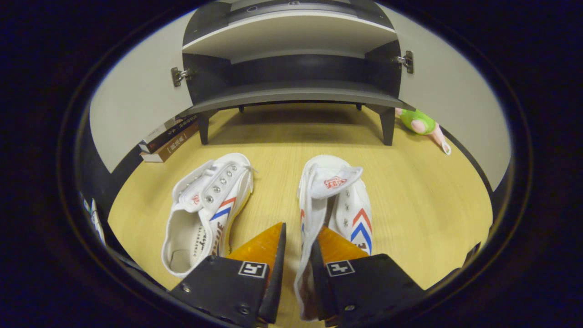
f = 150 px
I'm trying to tell which is farther from the camera, the surface at (184,176) or the floor located at (410,192).
[a] the surface at (184,176)
[b] the floor located at (410,192)
[a]
Would the surface at (368,211) be more than 4 inches from the camera in this shot?
[a] No
[b] Yes
[b]
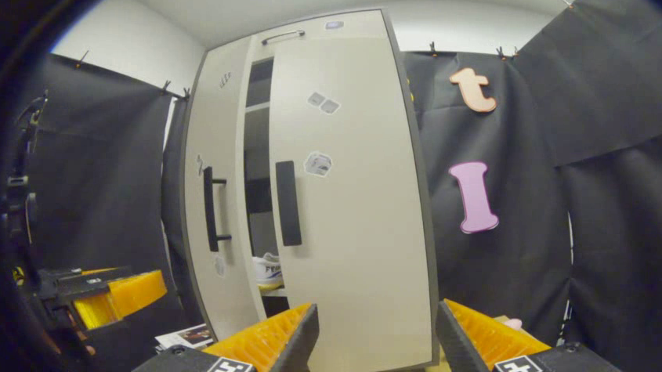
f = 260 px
I'm trying to tell which is farther from the camera, the surface at (165,243) or the white shoe located at (268,271).
[a] the white shoe located at (268,271)
[b] the surface at (165,243)
[b]
Would the surface at (450,94) be more than 75 inches from the camera in this shot?
[a] Yes
[b] No
[b]
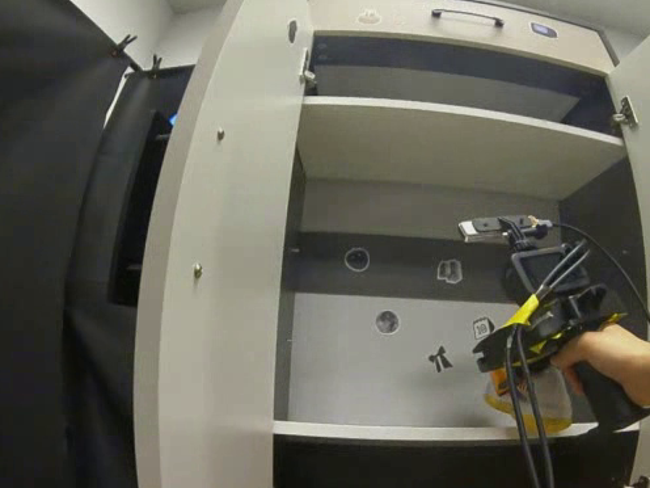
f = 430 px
I'm trying to tell which is farther from the camera, the surface at (485,294) or the shoe located at (557,403).
[a] the shoe located at (557,403)
[b] the surface at (485,294)
[b]
Would the surface at (163,256) be more than 3.5 inches from the camera in this shot?
[a] Yes
[b] No
[a]
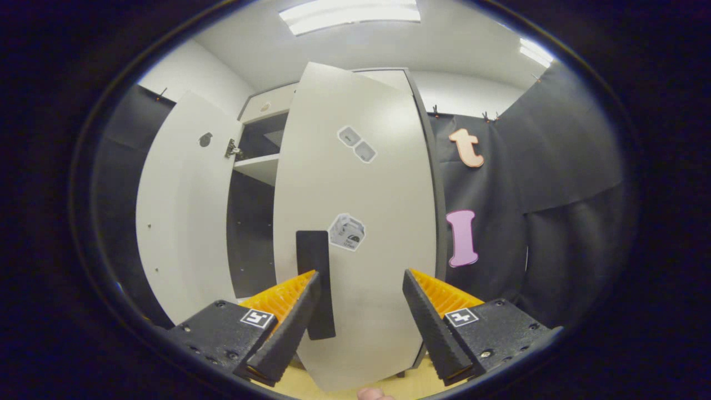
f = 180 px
I'm trying to tell which is farther from the camera, the surface at (432,83) or the surface at (214,145).
[a] the surface at (432,83)
[b] the surface at (214,145)
[a]
Would the surface at (467,145) be more than 62 inches from the camera in this shot?
[a] Yes
[b] No
[b]
